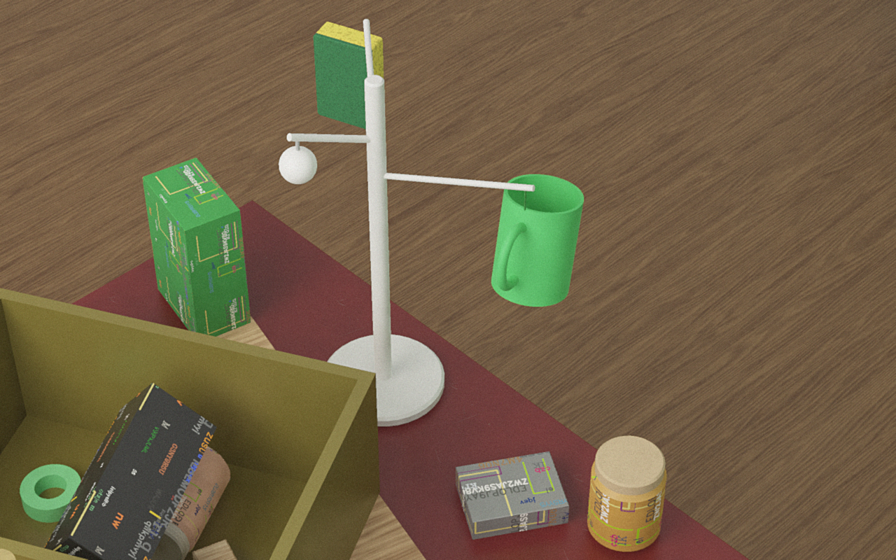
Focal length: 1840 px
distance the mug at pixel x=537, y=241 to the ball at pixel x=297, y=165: 0.24 meters
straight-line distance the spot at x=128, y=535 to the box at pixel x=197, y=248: 0.39 meters
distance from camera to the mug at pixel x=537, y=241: 1.73 meters
